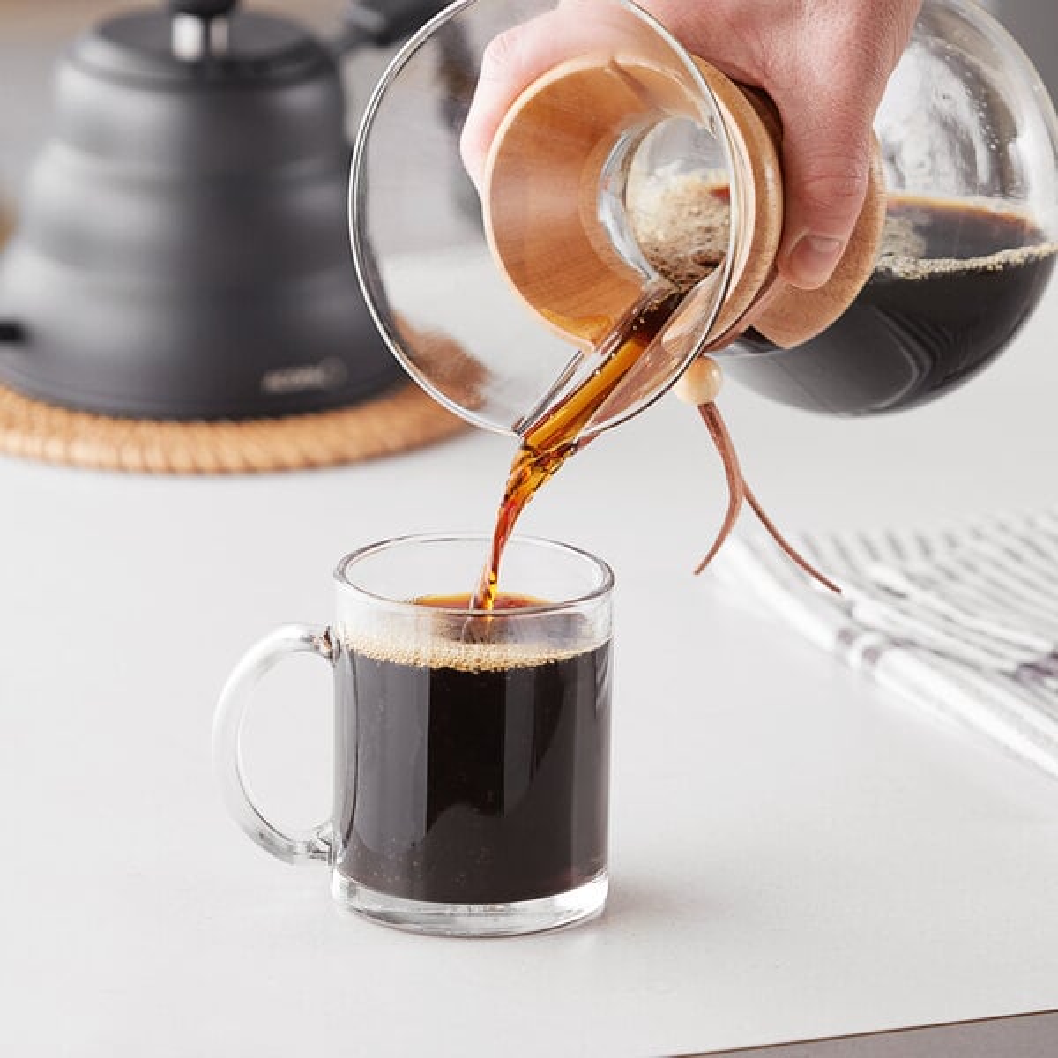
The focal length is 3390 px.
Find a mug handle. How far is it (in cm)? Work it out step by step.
Position in the image: (233, 743)
Endpoints: (265, 637), (267, 850)
Size in the image = √((267 − 265)² + (850 − 637)²) = 213 px
True size ≈ 6.2 cm
Distance from the camera = focal length × true size / size in the image = 3390 × 6.2 / 213 = 98.7 cm
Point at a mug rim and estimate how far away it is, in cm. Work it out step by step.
Position in the image: (482, 542)
Endpoints: (337, 566), (616, 581)
Size in the image = √((616 − 337)² + (581 − 566)²) = 279 px
True size ≈ 8.0 cm
Distance from the camera = focal length × true size / size in the image = 3390 × 8.0 / 279 = 97.2 cm
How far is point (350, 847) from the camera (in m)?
0.971
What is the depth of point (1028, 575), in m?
1.246
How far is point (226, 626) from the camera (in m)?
1.204
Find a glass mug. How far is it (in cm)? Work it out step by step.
Position in the image: (454, 739)
Endpoints: (447, 933), (464, 535)
Size in the image = √((464 − 447)² + (933 − 535)²) = 398 px
True size ≈ 11.3 cm
Distance from the camera = focal length × true size / size in the image = 3390 × 11.3 / 398 = 96.2 cm
